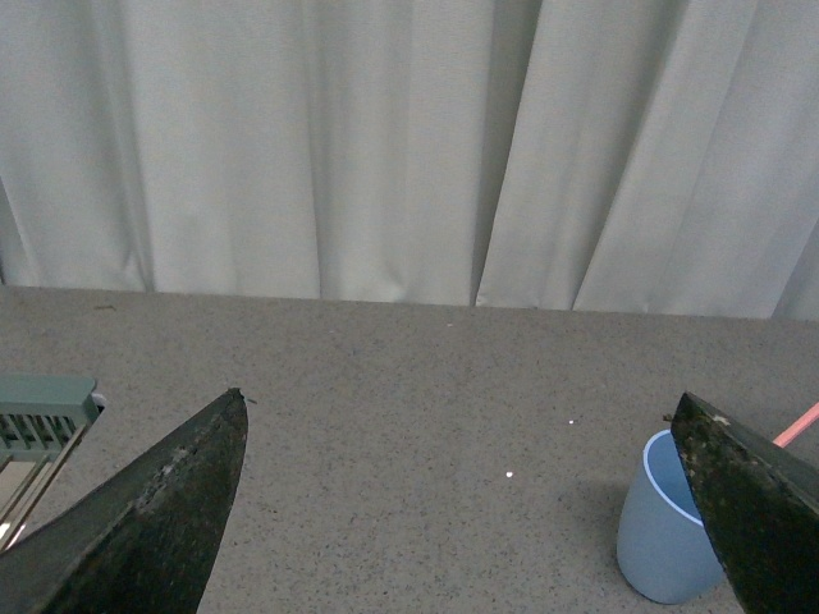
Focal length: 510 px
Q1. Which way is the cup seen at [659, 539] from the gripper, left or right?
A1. right

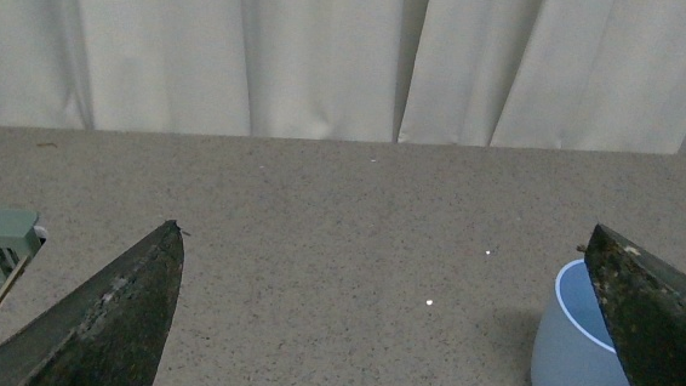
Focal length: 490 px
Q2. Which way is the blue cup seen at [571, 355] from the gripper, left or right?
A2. right

